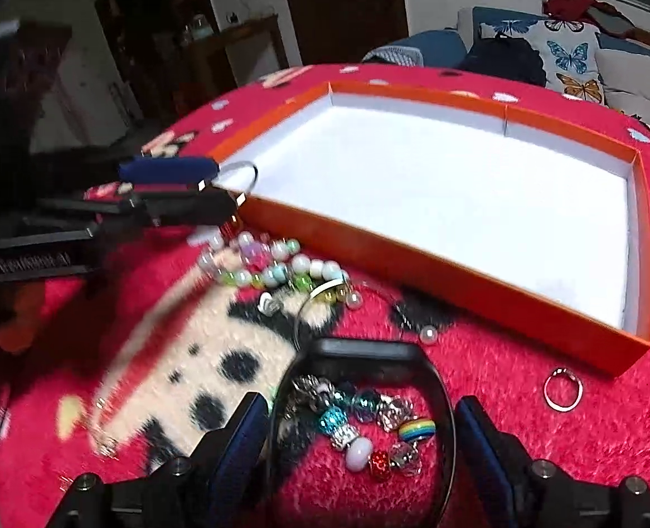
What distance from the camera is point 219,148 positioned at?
261mm

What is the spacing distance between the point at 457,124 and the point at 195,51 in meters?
2.144

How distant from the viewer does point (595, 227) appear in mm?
162

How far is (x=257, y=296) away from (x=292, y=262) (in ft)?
0.086

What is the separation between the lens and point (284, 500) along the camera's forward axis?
0.104 metres

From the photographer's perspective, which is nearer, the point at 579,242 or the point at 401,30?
the point at 579,242

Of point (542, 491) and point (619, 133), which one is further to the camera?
point (619, 133)

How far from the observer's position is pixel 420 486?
99mm

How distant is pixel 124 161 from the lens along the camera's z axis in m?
0.175

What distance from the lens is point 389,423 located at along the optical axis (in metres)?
0.116

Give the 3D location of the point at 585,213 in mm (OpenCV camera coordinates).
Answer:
(163, -38, 171)

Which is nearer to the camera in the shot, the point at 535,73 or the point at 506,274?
the point at 506,274

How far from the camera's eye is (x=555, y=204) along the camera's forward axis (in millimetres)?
182

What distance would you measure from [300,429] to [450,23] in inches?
84.62

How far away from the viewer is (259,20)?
1.991m

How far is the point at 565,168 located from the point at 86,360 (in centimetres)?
36.3

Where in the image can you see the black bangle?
[357, 351]

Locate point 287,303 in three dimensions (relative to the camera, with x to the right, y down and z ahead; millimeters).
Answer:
(-19, 20, 171)
